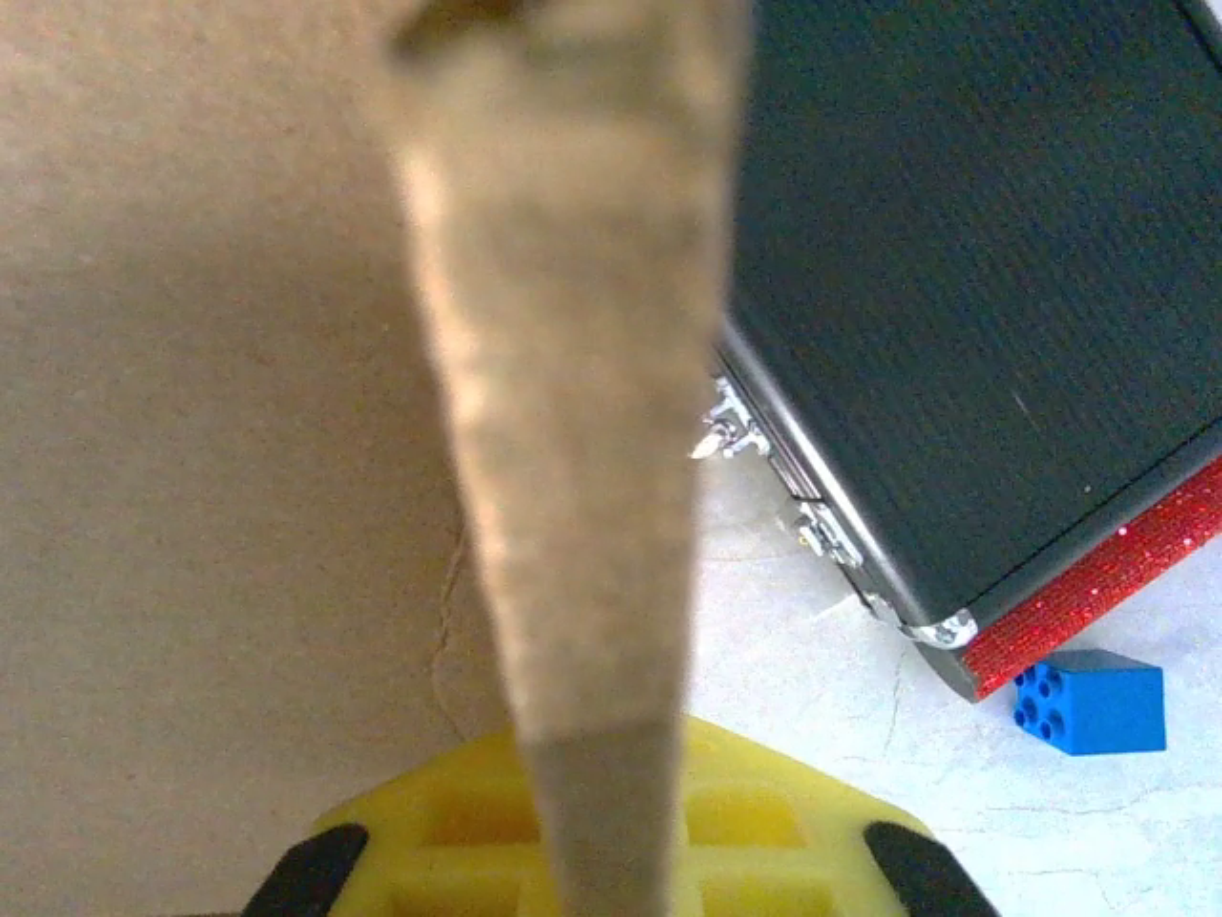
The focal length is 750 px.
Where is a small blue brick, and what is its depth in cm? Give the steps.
Pixel: (1093, 702)
Endpoints: (1090, 650), (1090, 753)
Apparent span = 753 − 650 = 103 px
Actual span ≈ 4.0 cm
Distance = focal length × actual span ÷ apparent span = 750 × 4.0 ÷ 103 = 29.1 cm
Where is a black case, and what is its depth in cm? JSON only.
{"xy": [974, 348], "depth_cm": 24.4}
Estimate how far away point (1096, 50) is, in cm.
24.7
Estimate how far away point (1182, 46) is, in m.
0.25
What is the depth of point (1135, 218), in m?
0.25
